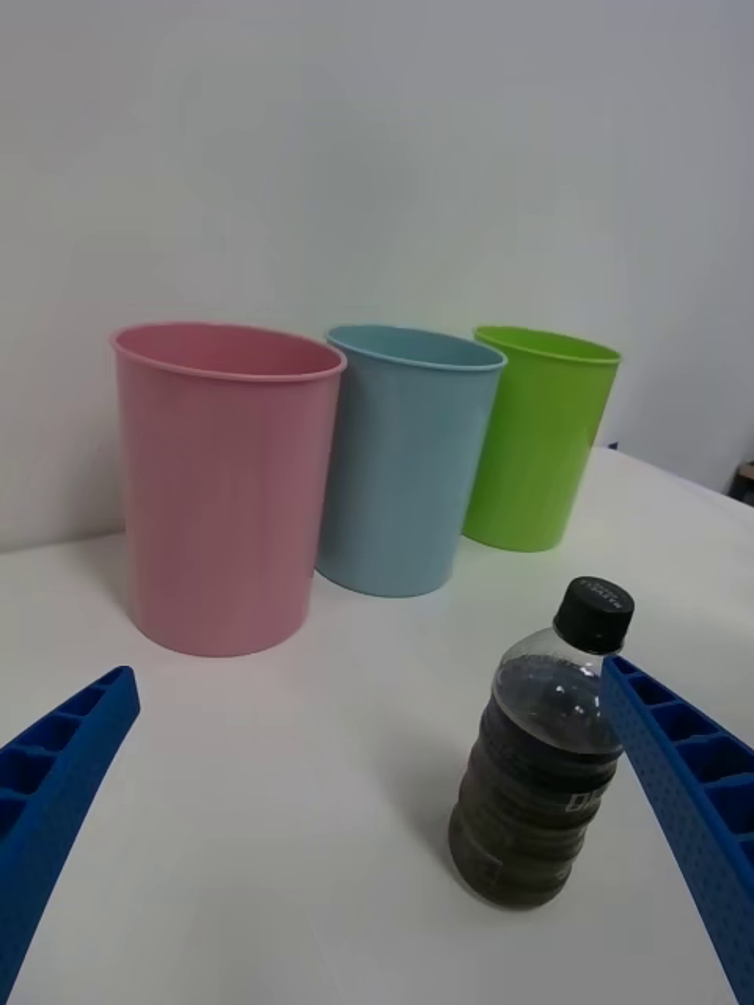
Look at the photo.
width of the PET bottle? Write numbers in words.
Seven centimetres.
How long is the pink bin near <222, 489> physically? Write numbers in words.
Twenty-seven centimetres.
How wide should I open the fingers to get around the pink bin near <222, 489>? Write numbers in words.
Fourteen centimetres.
Tell me: the light blue bin near <406, 462> or the green bin near <542, 438>, which is nearer the camera?
The light blue bin.
